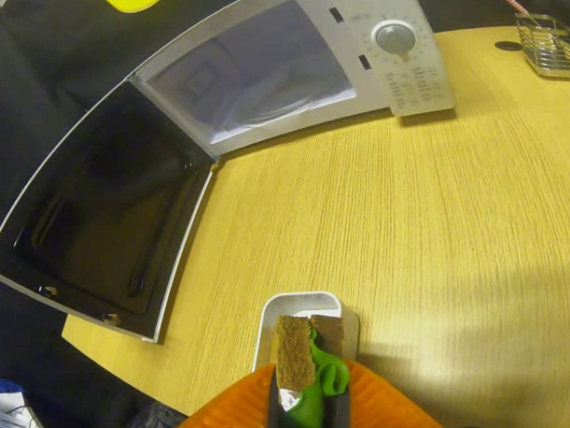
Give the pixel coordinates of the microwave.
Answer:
(280, 56)

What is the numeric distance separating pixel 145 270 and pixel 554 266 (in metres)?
0.433

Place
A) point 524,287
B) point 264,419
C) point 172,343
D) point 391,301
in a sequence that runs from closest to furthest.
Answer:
point 264,419 < point 524,287 < point 391,301 < point 172,343

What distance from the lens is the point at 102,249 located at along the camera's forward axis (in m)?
0.306

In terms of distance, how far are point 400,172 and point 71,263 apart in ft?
1.214

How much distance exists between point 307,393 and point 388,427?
3.6 centimetres

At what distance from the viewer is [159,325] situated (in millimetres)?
343

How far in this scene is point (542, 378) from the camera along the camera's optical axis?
12.2 cm

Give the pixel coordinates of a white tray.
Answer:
(300,308)

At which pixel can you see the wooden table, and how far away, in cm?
(495, 224), 21.8 cm

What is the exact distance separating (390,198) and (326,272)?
10.7cm

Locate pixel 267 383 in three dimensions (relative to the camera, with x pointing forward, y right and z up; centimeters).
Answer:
(10.7, -0.9, -7.9)

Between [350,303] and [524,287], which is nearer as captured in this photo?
[524,287]

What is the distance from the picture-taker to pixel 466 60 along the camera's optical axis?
371 mm

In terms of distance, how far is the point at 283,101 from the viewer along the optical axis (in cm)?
46.3

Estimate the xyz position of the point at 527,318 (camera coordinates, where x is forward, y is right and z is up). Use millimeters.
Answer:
(157, 176, -82)

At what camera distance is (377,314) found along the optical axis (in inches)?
9.09

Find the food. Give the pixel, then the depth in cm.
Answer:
(303, 381), 10.1 cm

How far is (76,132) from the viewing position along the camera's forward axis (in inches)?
11.48

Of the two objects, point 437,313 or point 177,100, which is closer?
point 437,313

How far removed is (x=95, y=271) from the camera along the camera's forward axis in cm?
29.0

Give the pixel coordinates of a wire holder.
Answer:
[549,45]
